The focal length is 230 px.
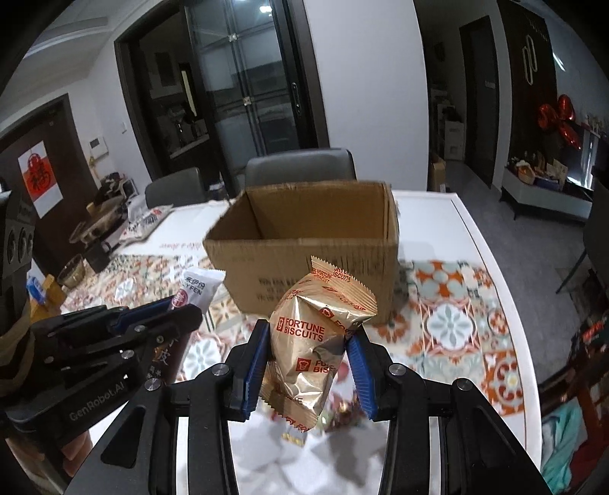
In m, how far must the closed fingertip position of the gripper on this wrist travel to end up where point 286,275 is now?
0.145

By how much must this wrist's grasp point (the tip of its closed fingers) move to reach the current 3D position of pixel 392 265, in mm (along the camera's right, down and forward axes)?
(84, -34, 98)

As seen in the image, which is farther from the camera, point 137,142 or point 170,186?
point 137,142

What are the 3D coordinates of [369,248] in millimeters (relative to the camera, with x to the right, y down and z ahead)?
(58, -13, 217)

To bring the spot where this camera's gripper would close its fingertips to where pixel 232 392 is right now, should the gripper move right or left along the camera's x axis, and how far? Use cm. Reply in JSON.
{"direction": "left", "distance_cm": 2.7}

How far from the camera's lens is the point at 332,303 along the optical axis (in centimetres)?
10.2

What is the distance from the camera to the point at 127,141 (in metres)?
1.386

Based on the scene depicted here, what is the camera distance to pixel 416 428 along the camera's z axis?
0.048 m

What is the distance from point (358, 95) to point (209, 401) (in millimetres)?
1376

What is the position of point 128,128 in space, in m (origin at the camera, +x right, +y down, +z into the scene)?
(-1.517, -1.133, 1.301)

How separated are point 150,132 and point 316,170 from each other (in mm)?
1785

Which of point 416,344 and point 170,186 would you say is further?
point 170,186

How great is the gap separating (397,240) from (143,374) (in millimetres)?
220

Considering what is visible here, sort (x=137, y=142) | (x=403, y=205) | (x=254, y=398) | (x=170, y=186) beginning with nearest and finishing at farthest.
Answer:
(x=254, y=398) → (x=403, y=205) → (x=170, y=186) → (x=137, y=142)

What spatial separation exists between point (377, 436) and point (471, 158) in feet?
11.467

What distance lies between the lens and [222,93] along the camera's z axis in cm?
119.9

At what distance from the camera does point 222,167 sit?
5.205ft

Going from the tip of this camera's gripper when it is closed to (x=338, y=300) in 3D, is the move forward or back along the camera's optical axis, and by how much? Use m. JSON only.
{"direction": "back", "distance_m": 0.026}

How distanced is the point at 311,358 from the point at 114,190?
2.304 meters

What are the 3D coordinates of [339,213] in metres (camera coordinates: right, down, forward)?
(0.050, -0.077, 0.360)

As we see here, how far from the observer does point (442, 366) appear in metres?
0.245

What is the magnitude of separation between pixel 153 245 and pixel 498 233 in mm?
2161

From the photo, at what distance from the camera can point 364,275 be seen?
0.796 feet

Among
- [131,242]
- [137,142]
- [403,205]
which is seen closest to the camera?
[403,205]

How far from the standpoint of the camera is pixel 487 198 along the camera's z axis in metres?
1.825

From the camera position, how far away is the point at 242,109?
1.276 m

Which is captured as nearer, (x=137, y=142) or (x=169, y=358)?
(x=169, y=358)
